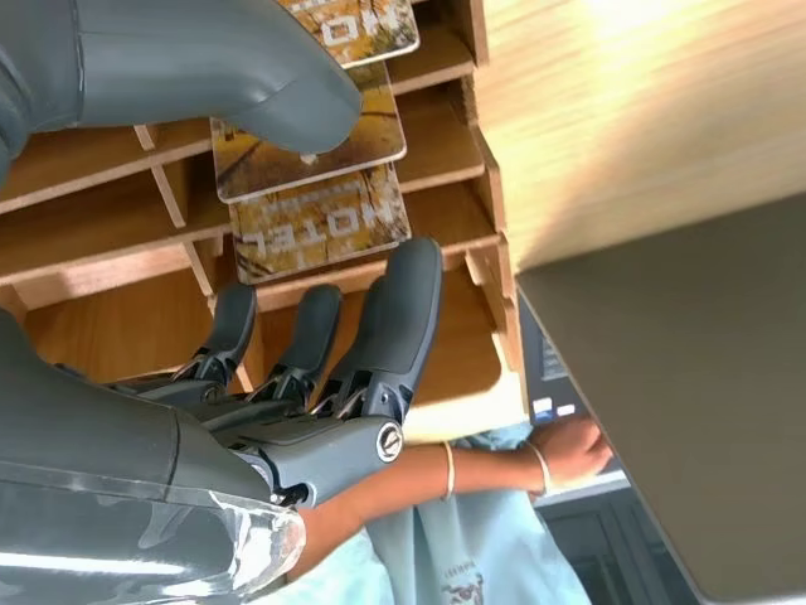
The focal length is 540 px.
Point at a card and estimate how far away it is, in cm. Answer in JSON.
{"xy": [320, 223], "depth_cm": 16.7}
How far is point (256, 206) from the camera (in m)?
0.17
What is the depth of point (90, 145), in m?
0.17
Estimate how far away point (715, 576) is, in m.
0.16
